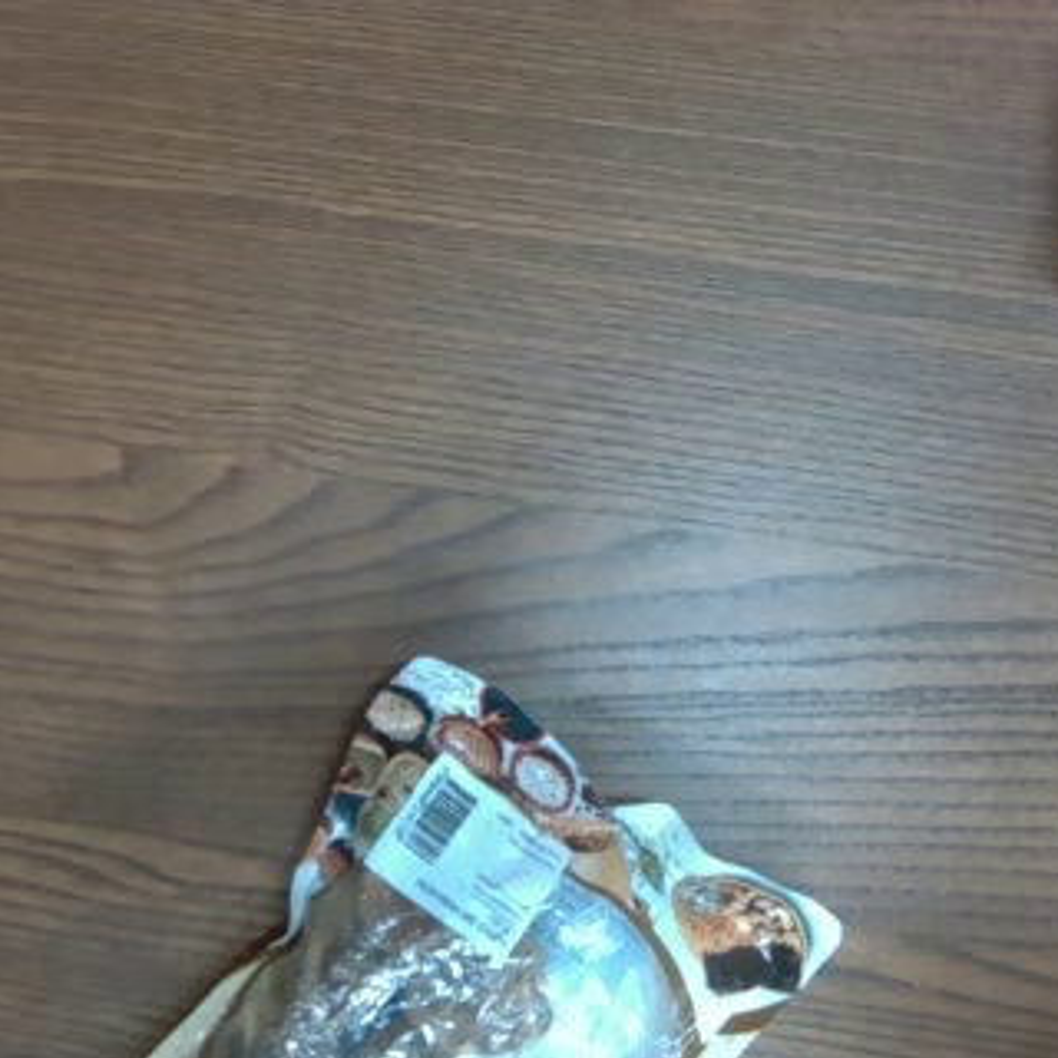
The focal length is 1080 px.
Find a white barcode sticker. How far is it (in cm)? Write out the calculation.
Position in the image: (461, 854)
Endpoints: (404, 808), (540, 907)
Span in the image = sqrt((540 - 404)^2 + (907 - 808)^2) = 168 px
Physical span ≈ 4.8 cm
Depth = focal length * physical span / span in the image = 1080 * 4.8 / 168 = 30.9 cm
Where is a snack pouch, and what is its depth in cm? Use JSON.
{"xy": [527, 973], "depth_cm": 30.1}
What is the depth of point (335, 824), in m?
0.31
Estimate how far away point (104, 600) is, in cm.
34.6
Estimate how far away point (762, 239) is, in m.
0.36
